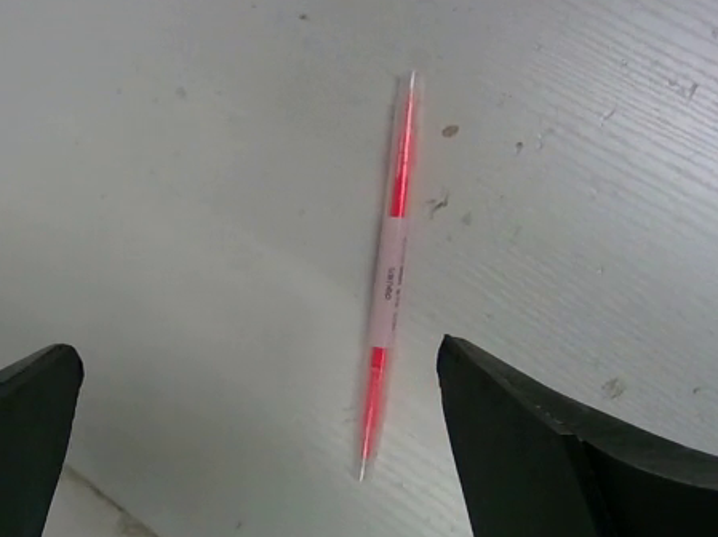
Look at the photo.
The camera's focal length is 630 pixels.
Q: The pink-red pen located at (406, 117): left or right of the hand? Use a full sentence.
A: Relative to my fingers, the pink-red pen located at (406, 117) is on my right.
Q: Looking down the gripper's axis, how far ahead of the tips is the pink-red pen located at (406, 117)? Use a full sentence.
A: Looking down the gripper's axis, the fingertips are behind the pink-red pen located at (406, 117) by 4.4 in.
